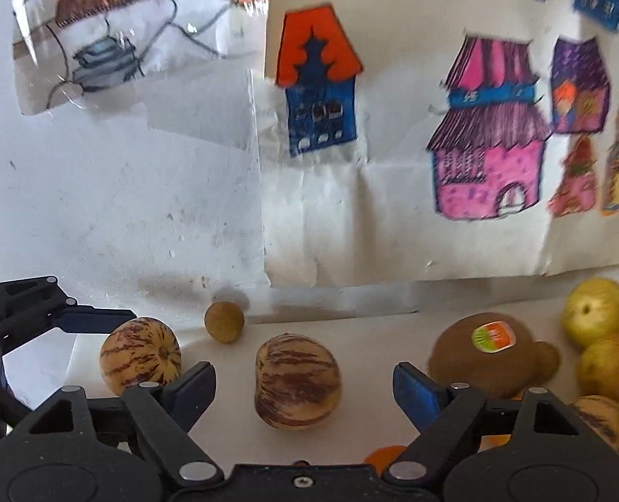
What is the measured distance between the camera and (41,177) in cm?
18.7

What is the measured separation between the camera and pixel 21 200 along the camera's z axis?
0.195 meters

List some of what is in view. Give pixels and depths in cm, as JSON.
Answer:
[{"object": "sticker", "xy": [494, 337], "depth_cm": 16.0}, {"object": "darker striped melon", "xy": [298, 387], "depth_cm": 15.9}]

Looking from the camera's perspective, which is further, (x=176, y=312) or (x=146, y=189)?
(x=176, y=312)

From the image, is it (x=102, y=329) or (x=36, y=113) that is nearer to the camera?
(x=36, y=113)

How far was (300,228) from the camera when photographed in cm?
20.0

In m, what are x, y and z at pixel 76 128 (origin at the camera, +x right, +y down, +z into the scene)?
(-0.138, -0.077, 0.173)

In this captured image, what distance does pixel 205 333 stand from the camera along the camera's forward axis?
24.2 centimetres

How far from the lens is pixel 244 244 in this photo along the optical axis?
0.726 ft

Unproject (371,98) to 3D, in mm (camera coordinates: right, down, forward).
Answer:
(32, -79, 171)

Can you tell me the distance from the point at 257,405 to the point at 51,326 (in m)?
0.146

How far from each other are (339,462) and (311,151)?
16.4 cm

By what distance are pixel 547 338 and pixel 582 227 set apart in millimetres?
85

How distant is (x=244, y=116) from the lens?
17.9 cm

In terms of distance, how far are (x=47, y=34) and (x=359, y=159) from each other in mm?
199

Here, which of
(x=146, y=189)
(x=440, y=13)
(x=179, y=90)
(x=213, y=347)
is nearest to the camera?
(x=440, y=13)

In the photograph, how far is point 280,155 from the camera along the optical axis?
7.46 inches

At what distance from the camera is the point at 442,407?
0.297 feet
